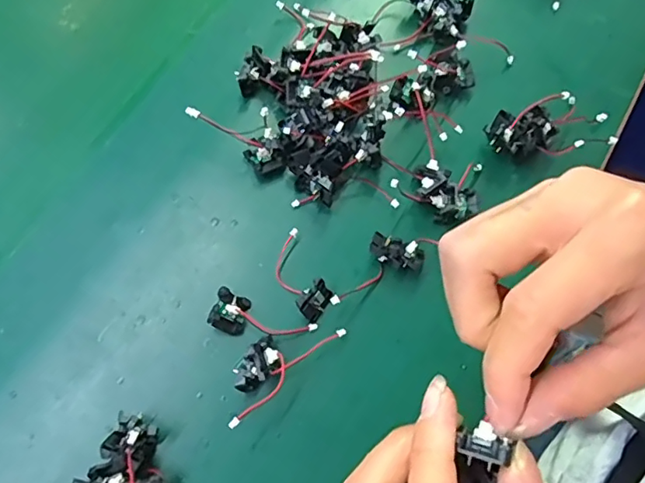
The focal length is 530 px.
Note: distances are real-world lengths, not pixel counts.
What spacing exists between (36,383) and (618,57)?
1.490ft

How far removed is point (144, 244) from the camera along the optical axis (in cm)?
33.4

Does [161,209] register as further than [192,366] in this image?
Yes

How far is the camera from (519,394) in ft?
0.575

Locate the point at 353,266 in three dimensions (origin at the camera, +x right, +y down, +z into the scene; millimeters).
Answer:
(20, 16, 344)

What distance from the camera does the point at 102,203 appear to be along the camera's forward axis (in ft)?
1.131

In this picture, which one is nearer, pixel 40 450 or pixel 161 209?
pixel 40 450

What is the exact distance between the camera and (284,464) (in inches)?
11.91

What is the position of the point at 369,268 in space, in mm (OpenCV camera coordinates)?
(30, 17, 342)

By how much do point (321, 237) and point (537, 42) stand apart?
226 millimetres

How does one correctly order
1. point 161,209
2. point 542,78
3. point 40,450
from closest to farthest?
point 40,450 < point 161,209 < point 542,78

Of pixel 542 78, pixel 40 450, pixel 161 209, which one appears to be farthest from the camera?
pixel 542 78

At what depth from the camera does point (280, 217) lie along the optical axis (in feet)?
1.133

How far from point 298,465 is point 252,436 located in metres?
0.031

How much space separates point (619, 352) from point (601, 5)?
1.136 feet

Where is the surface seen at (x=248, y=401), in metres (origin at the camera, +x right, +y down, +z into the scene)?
(-0.043, 0.094, 0.309)

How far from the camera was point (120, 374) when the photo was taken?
308 millimetres

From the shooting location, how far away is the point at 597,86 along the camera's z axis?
386mm

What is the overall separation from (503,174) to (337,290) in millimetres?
141

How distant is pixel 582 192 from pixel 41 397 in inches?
11.66

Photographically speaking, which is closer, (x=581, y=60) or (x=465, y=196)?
(x=465, y=196)

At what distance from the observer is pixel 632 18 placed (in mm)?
414

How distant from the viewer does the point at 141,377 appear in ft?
1.012
